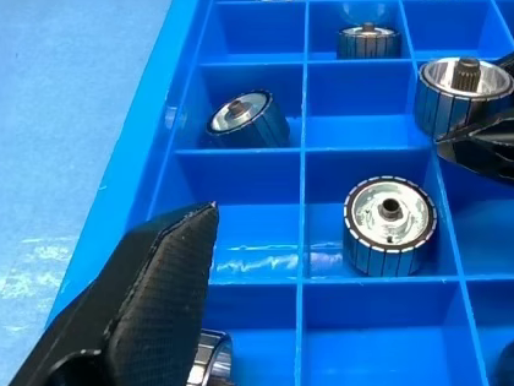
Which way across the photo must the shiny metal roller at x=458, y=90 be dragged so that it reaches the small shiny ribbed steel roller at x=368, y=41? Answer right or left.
Left

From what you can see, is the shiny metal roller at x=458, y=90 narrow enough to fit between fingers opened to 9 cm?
Yep

